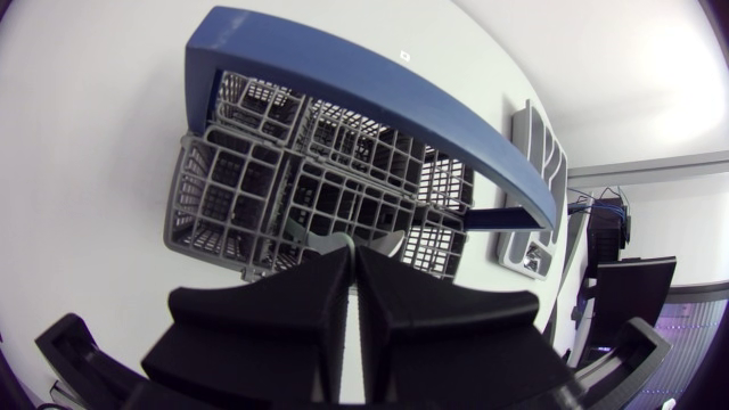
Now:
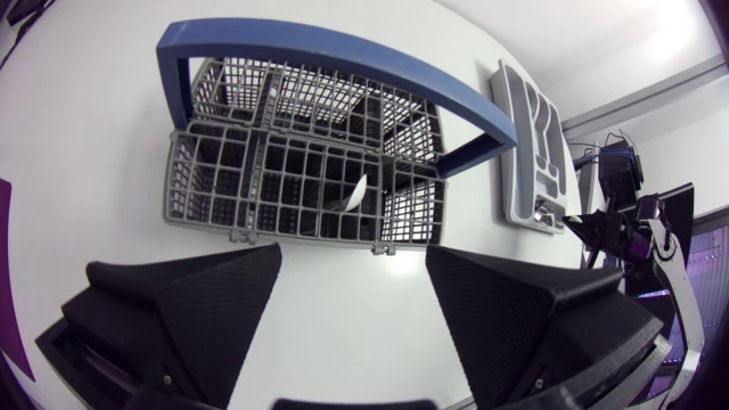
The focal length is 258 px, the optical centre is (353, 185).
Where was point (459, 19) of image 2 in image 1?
[495, 48]
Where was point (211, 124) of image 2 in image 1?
[234, 135]
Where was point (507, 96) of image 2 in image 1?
[527, 138]
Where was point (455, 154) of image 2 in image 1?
[485, 212]
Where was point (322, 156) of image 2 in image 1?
[357, 195]
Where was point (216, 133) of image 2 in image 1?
[239, 148]
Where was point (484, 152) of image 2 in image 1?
[520, 226]
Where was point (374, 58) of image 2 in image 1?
[486, 150]
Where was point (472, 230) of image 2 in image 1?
[467, 272]
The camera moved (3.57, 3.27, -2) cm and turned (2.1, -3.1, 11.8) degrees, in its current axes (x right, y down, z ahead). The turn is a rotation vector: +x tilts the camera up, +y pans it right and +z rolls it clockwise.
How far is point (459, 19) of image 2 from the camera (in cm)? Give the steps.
In image 1: (495, 48)
Lens distortion: too large to triangulate
Estimated depth ≈ 53.5 cm
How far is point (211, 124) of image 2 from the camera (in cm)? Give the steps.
In image 1: (234, 135)
Lens distortion: too large to triangulate
Estimated depth ≈ 15.4 cm
